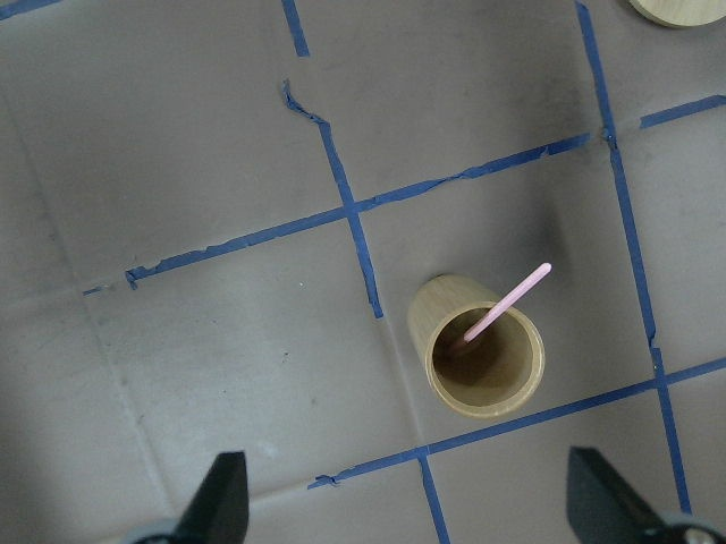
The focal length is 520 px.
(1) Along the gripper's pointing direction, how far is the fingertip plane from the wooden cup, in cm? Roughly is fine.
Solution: ~24 cm
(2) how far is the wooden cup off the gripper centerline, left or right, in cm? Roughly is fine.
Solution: Right: 8 cm
